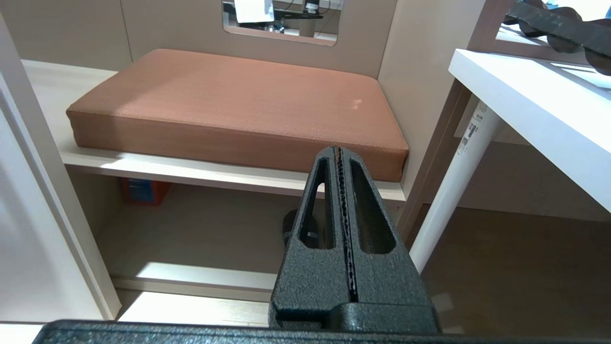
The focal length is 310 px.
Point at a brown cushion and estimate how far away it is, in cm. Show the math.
Pixel: (229, 100)
Opposite edges: (86, 93), (400, 129)
Span in pixels = √((400 − 86)² + (129 − 93)²) = 316 px
Real span ≈ 65.2 cm
Distance = focal length × real span ÷ span in pixels = 310 × 65.2 ÷ 316 = 64.0 cm
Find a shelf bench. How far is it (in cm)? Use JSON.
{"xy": [191, 174], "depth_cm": 59.8}
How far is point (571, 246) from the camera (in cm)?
116.0
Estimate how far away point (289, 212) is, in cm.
100.7
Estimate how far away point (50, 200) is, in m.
0.513
